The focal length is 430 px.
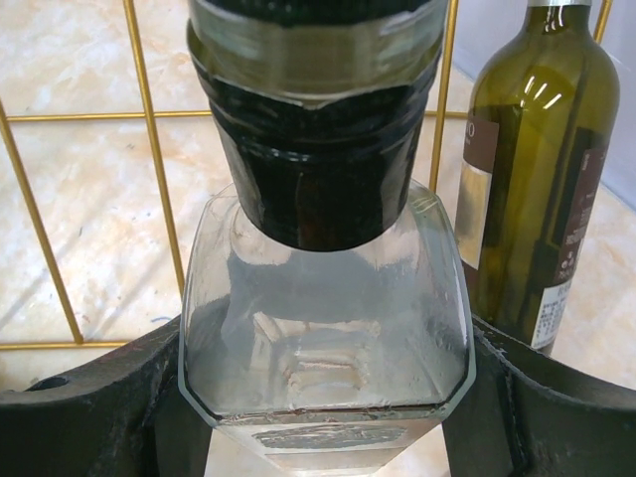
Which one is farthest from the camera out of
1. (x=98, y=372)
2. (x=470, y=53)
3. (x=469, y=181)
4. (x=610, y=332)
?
(x=470, y=53)

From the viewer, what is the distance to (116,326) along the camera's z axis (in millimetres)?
343

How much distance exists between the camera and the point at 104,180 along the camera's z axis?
37.6 cm

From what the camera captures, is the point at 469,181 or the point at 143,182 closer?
the point at 469,181

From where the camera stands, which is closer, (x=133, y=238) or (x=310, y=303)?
(x=310, y=303)

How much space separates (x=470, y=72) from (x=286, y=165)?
396 millimetres

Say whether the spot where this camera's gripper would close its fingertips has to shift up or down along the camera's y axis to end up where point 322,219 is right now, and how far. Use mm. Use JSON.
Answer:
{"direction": "up", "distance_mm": 25}

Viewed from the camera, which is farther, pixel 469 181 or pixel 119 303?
pixel 119 303

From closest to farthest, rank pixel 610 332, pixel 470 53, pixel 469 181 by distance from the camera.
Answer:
1. pixel 469 181
2. pixel 610 332
3. pixel 470 53

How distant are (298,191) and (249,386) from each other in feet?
0.135

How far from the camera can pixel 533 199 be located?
0.221 meters

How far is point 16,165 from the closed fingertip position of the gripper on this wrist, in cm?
23.1

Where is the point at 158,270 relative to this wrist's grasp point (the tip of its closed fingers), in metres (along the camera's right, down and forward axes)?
(-0.133, 0.005, 0.205)

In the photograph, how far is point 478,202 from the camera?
0.778 ft

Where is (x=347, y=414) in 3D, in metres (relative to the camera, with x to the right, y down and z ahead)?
(0.006, 0.035, 0.085)

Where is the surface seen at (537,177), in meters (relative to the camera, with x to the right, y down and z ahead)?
(0.114, -0.032, 0.216)

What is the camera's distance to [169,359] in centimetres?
9.2

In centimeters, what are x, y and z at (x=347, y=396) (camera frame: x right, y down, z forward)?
(0.6, 3.1, 8.3)

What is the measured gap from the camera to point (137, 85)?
399 millimetres

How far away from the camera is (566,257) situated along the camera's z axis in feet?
0.763

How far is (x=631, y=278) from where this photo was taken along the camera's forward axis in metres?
0.343

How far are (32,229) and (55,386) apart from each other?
13.78 inches

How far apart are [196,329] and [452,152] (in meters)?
0.333

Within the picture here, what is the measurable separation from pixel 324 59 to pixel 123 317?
0.341 meters

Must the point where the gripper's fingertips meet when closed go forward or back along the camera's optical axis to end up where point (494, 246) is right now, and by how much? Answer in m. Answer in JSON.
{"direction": "forward", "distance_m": 0.091}

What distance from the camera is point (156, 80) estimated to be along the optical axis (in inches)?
15.78

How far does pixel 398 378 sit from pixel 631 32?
324 mm
